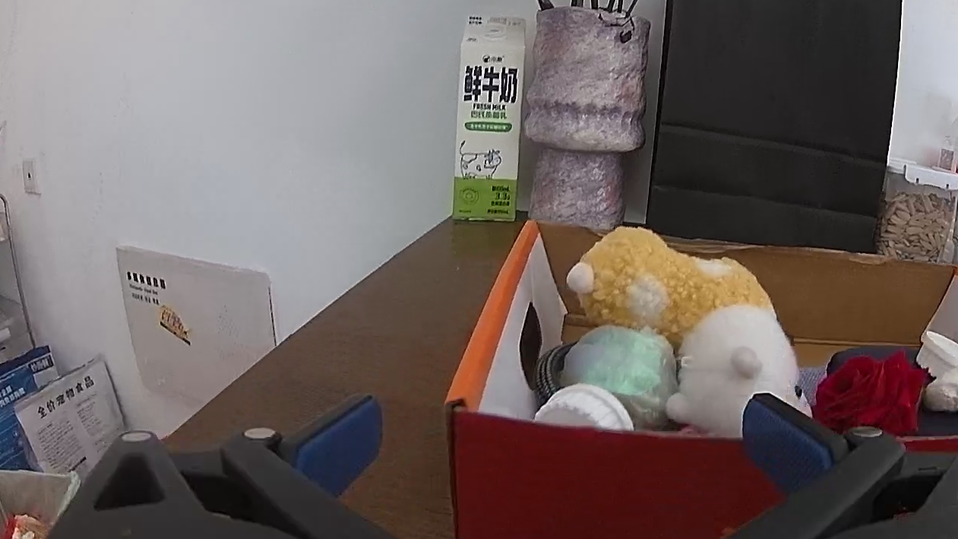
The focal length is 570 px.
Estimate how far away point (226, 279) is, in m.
0.836
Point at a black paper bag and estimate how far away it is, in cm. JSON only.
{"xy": [773, 108], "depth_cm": 54.2}
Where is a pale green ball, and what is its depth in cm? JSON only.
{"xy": [624, 366], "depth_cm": 23.7}
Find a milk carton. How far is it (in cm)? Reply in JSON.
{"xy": [489, 131], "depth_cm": 60.7}
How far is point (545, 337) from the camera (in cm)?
30.6
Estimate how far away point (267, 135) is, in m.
0.752
